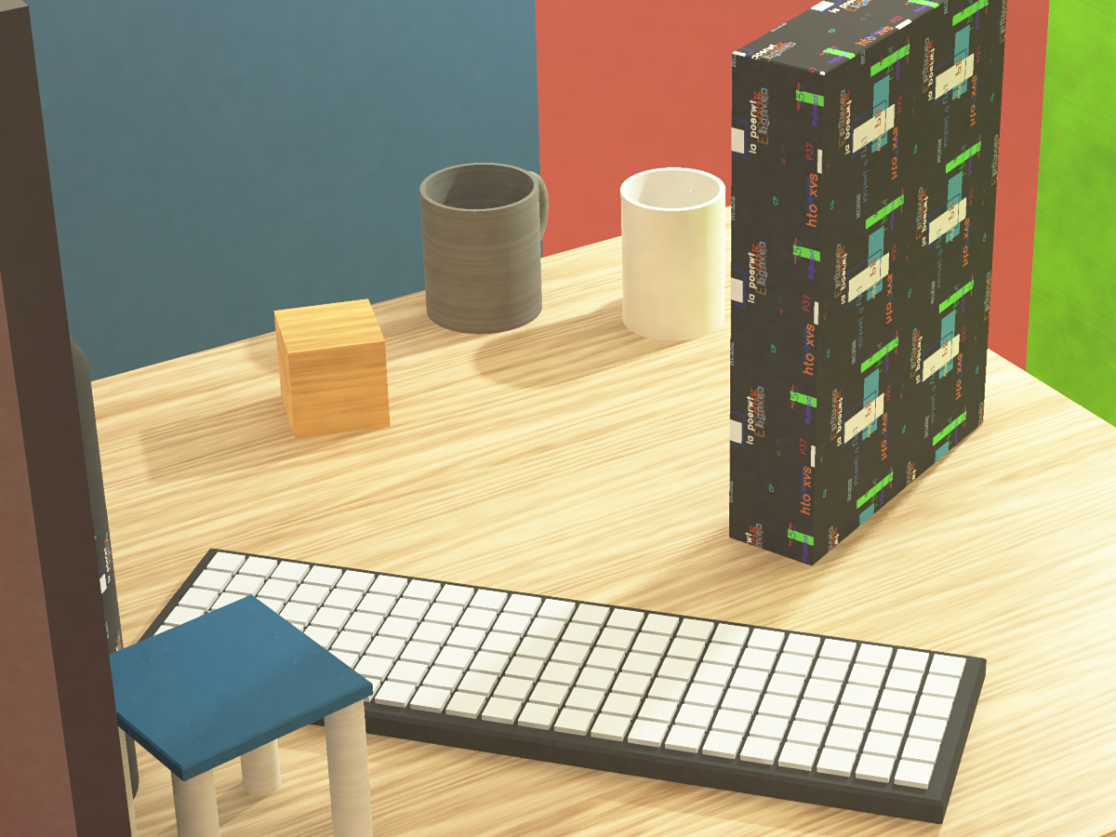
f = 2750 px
<question>Could you tell me how far apart the mug at pixel (483, 246) and the cube at pixel (332, 368) really are (m)? Number only.</question>
<answer>0.16</answer>
<question>What depth would a depth sensor at the camera report for the mug at pixel (483, 246) (m)? Number only.</question>
<answer>1.75</answer>
<question>I'm about to grab the cube at pixel (332, 368). How wide is it (m)? Number only.</question>
<answer>0.06</answer>
<question>the depth at the keyboard at pixel (624, 684) (m)? Number only.</question>
<answer>1.40</answer>
<question>Let me know the length of the mug at pixel (483, 246). Use m. Number only.</question>
<answer>0.12</answer>
<question>Planning a pinch grasp on the mug at pixel (483, 246): how wide is it (m)? Number only.</question>
<answer>0.07</answer>
